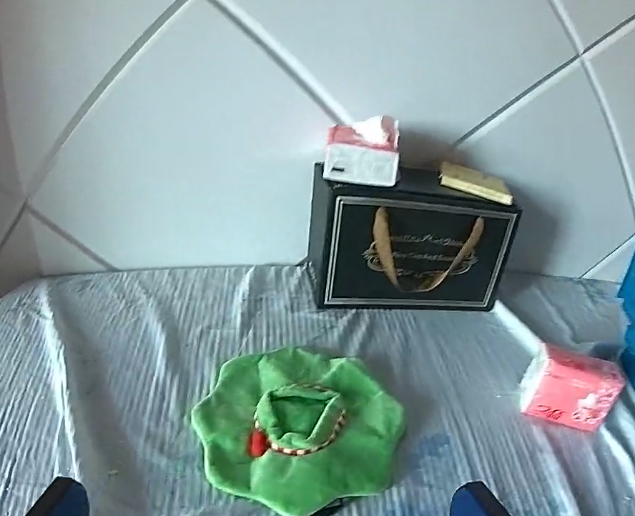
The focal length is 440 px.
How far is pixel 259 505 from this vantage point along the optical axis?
338 millimetres

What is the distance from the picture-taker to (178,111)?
0.58 meters

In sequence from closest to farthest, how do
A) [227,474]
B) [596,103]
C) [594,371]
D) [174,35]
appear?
[227,474] < [594,371] < [174,35] < [596,103]

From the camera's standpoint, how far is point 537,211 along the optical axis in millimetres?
735

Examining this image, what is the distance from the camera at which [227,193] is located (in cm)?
64.7

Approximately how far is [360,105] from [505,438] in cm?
47.7

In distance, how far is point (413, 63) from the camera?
0.59 meters

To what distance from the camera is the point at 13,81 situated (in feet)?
1.62

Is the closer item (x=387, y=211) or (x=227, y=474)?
(x=227, y=474)

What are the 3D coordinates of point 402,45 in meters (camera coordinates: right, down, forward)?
(0.128, -0.312, 0.577)

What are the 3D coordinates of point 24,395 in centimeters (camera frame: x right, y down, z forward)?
(-34.2, 14.7, 41.3)

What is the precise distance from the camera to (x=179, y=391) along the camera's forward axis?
17.77 inches

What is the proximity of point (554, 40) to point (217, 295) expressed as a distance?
2.256ft

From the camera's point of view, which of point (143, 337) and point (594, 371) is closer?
point (594, 371)

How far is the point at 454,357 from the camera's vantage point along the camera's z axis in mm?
555

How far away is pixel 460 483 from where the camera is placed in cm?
38.2

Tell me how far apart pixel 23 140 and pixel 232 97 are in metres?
0.32

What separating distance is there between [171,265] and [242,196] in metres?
0.16

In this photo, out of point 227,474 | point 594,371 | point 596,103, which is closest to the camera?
point 227,474

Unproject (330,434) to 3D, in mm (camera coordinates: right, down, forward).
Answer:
(15, 170, 401)

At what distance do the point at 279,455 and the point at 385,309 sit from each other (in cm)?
30.8

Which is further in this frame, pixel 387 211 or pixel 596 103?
pixel 596 103
